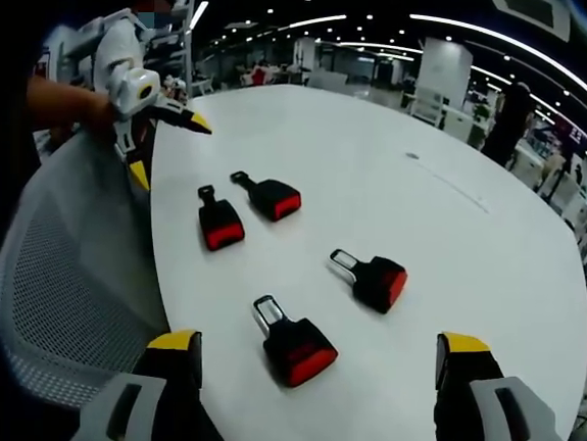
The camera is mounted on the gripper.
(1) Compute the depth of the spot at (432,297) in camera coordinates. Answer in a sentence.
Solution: The estimated depth of the spot at (432,297) from the camera is 211 mm.
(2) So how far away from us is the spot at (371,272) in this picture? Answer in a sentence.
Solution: From where the picture was taken, the spot at (371,272) is about 212 mm away.
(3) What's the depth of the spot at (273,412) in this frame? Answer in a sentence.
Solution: The range from the camera to the spot at (273,412) is 128 mm.
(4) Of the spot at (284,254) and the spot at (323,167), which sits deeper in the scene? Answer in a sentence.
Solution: Between the spot at (284,254) and the spot at (323,167), the more distant from the lens is the spot at (323,167).
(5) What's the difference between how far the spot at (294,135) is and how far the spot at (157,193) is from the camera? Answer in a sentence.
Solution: Compared with the spot at (157,193), the spot at (294,135) is farther from the lens by 217 mm.
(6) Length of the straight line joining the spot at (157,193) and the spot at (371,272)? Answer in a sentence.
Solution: As the crow flies, the spot at (157,193) to the spot at (371,272) is 397 mm.
